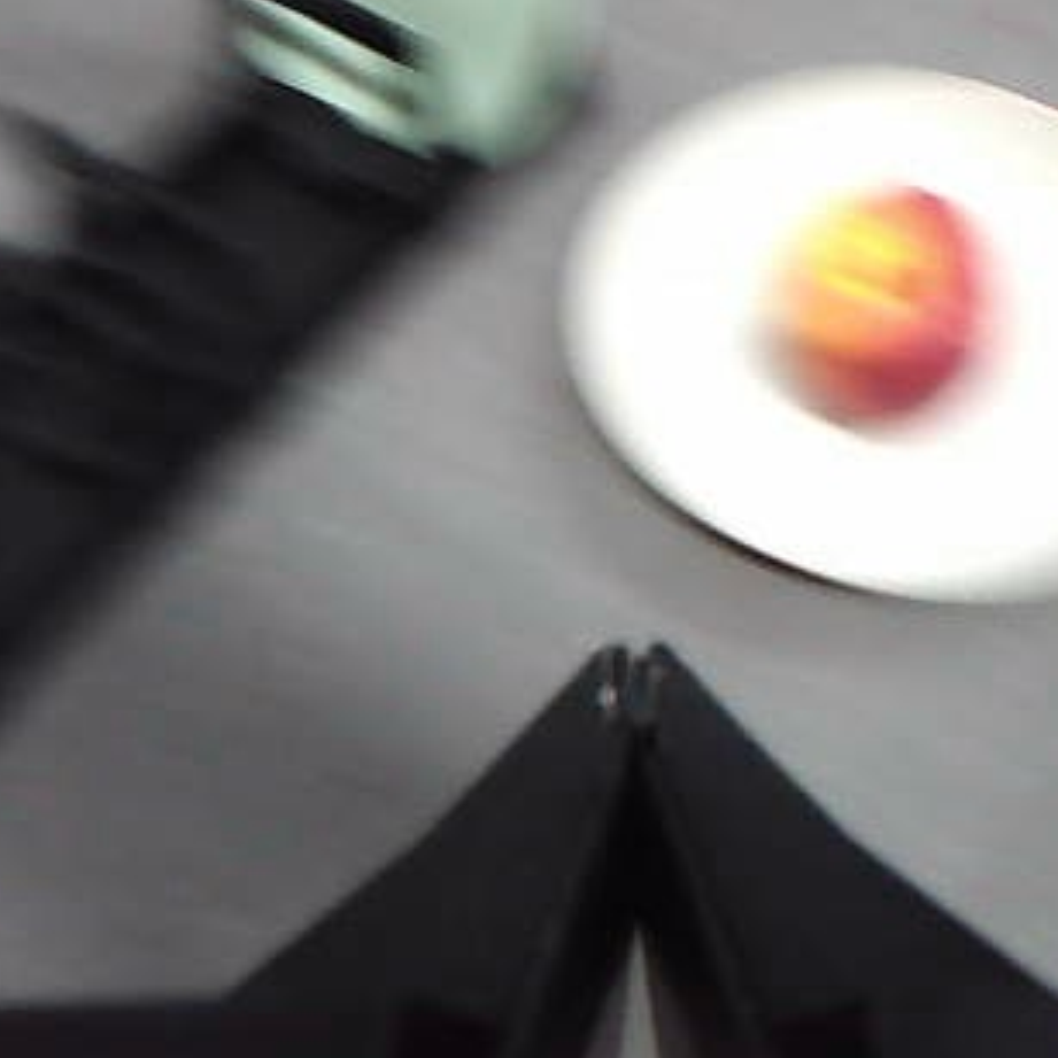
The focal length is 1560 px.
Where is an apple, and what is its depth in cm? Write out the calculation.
Position in the image: (887, 294)
Edge pixels: (849, 202), (916, 405)
Size in the image = √((916 - 849)² + (405 - 202)²) = 214 px
Physical size ≈ 6.5 cm
Depth = focal length · physical size / size in the image = 1560 · 6.5 / 214 = 47.4 cm
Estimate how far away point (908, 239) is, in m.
0.464
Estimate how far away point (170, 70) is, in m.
0.659
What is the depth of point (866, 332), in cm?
46.1
